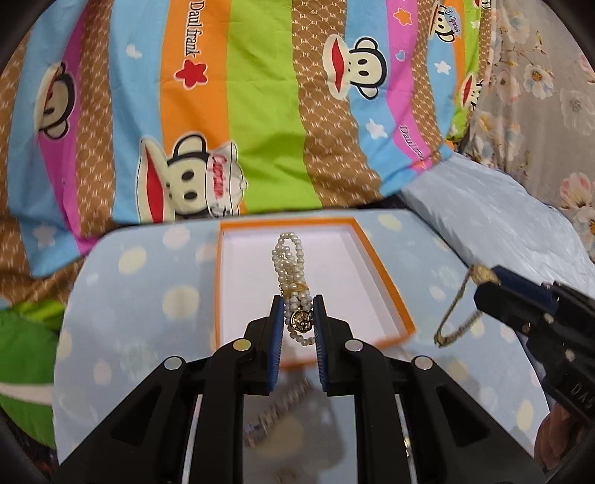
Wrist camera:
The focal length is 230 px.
Prompt: Which is nearer to the camera, would you say: pixel (x=450, y=361) or pixel (x=257, y=202)?
Response: pixel (x=450, y=361)

Prompt: Tell me the depth offset from pixel (x=145, y=321) to pixel (x=171, y=156). Measure in centimetres. Just the number.
Response: 11.7

Prompt: How do pixel (x=245, y=199) and pixel (x=406, y=270) compare, which is closer to the camera?
Response: pixel (x=406, y=270)

Prompt: How far is pixel (x=257, y=202) away from pixel (x=245, y=199)? Measure in centimetres. Just the number.
Response: 2.4

Prompt: How far would I have to move to get from pixel (x=145, y=321) to pixel (x=132, y=364) in a straight line? Measure in centimetres. Just the number.
Response: 5.7

